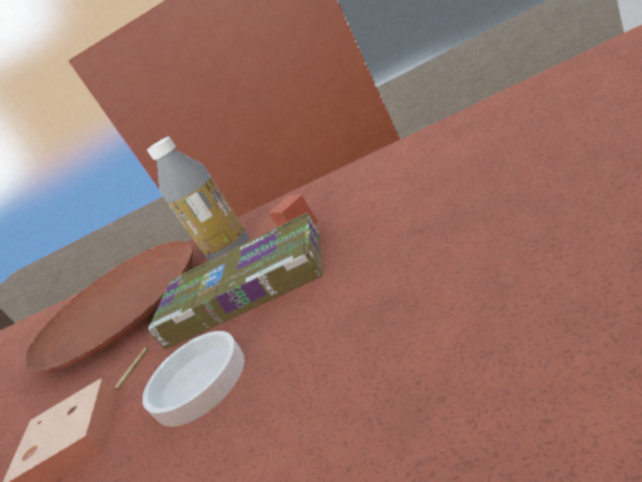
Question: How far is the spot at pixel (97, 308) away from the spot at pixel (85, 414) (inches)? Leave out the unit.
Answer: 11.9

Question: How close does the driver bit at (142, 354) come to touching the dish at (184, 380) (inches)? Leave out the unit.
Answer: 2.7

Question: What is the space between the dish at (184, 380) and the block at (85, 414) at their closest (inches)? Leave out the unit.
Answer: 1.9

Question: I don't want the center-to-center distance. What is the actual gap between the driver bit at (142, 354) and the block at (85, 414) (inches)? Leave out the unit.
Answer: 0.2

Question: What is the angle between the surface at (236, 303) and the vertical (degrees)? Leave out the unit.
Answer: 0

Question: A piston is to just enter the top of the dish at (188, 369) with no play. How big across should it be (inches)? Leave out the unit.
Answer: 3.1

